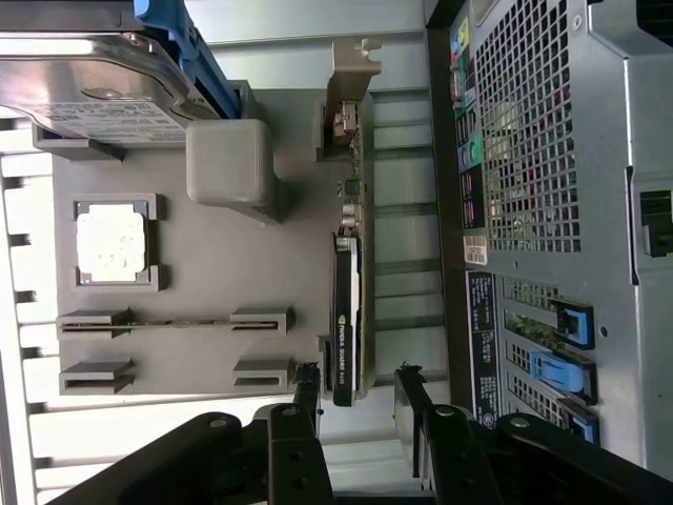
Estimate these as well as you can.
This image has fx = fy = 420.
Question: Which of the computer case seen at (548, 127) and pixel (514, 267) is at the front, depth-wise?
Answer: The computer case seen at (548, 127).

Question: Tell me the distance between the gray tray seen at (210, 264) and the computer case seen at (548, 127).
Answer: About 21.5 centimetres.

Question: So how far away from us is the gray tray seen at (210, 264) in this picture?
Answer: About 28.3 centimetres.

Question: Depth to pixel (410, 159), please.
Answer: About 28.9 centimetres.

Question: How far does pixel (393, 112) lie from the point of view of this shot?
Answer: About 28.8 centimetres.

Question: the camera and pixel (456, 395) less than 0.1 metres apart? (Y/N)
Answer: N.

